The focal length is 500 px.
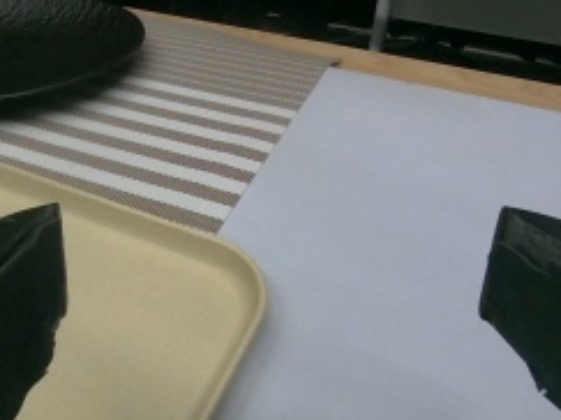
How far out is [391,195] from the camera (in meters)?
0.282

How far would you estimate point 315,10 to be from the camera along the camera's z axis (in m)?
1.689

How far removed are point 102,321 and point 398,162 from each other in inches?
7.62

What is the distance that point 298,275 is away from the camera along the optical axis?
0.754ft

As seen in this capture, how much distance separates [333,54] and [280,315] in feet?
1.089

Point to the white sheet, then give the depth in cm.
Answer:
[428,250], 25.0 cm

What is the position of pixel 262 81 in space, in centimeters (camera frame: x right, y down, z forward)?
(-1.5, -9.6, 37.8)

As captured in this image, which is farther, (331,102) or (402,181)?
(331,102)

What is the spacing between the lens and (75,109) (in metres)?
0.327

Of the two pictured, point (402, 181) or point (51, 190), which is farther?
point (402, 181)

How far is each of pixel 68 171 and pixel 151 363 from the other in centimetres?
14.1

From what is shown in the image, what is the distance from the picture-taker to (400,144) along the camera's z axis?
324 millimetres

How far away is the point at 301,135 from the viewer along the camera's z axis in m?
0.324

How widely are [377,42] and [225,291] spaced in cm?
157.9

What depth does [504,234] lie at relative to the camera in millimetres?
89

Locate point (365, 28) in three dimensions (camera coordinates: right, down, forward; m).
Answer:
(0.311, -0.673, 1.902)

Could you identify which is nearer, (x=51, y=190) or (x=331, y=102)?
(x=51, y=190)

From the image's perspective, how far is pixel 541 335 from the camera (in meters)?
0.082
